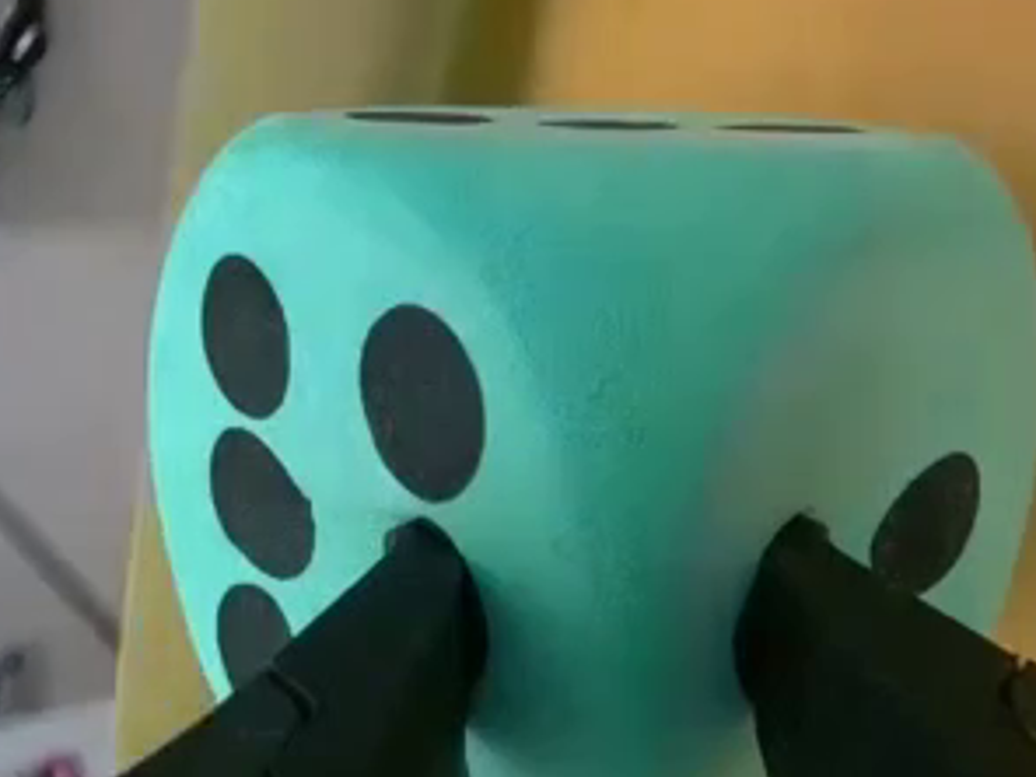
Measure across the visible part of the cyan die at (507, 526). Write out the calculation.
Physical size ≈ 9.9 cm
Edges: (162, 526), (1023, 526)
Size in the image = 1023 − 162 = 861 px
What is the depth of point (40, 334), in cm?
214.3
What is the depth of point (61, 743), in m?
1.744
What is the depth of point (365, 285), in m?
0.102
